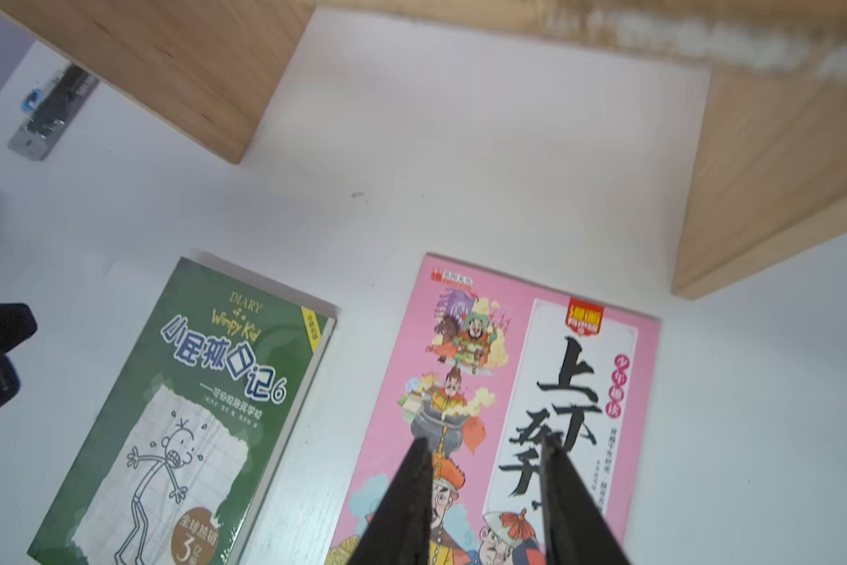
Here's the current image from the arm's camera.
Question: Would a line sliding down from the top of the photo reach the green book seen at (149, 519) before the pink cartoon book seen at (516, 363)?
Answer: no

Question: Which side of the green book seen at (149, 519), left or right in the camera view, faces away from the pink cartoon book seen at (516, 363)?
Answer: left

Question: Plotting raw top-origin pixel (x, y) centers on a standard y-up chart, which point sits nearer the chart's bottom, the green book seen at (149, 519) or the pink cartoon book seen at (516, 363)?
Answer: the pink cartoon book

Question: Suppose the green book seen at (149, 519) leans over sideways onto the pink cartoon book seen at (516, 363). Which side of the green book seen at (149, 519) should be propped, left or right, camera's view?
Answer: right

